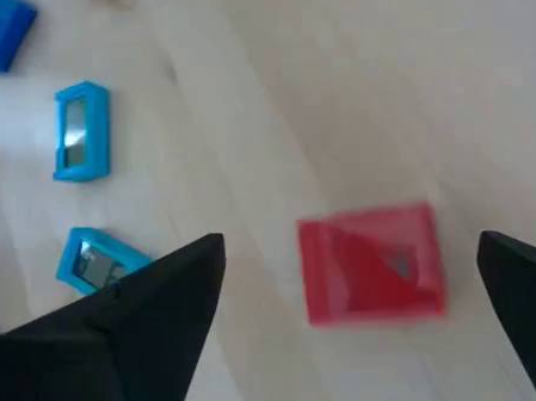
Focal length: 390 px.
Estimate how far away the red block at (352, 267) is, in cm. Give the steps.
Real size ≈ 5.6 cm
Edge pixels: (302, 273), (439, 258)
Apparent size = √((439 − 302)² + (273 − 258)²) = 138 px
Distance from the camera = focal length × real size / apparent size = 390 × 5.6 / 138 = 15.8 cm
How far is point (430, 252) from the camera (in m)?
0.15
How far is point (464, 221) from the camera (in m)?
0.17
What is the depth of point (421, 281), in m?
0.14
